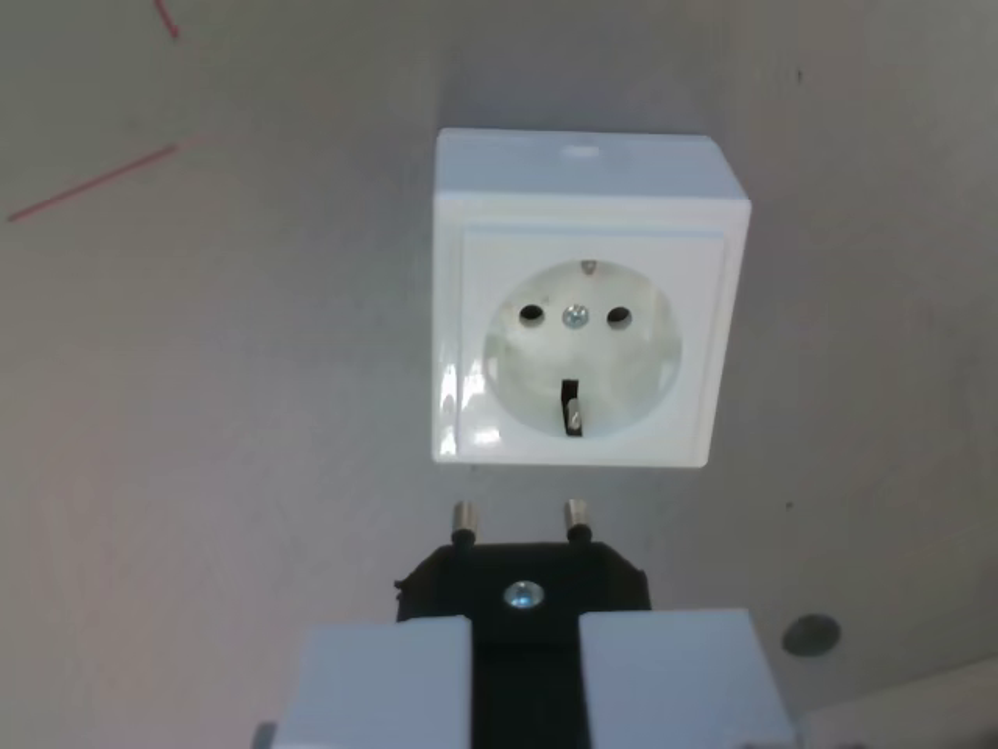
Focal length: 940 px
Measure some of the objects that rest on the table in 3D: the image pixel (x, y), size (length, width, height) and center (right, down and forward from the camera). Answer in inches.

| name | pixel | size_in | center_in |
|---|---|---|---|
| white power socket | [585, 284] | [2.4, 2.3, 2.1] | [0.6, -0.8, 8.3] |

